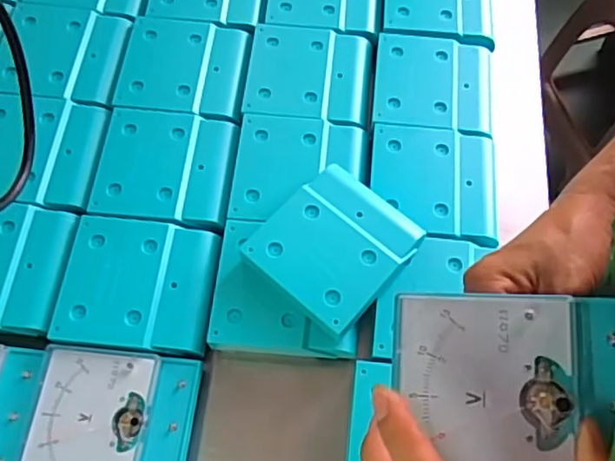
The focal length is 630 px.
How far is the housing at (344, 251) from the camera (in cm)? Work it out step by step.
Edge pixels: (376, 193), (288, 296)
Physical size ~ 10.7 cm
Size in pixels = sqrt((376 - 288)**2 + (296 - 193)**2) = 135 px
Distance from the camera = focal length * physical size / size in pixels = 630 * 10.7 / 135 = 49.9 cm
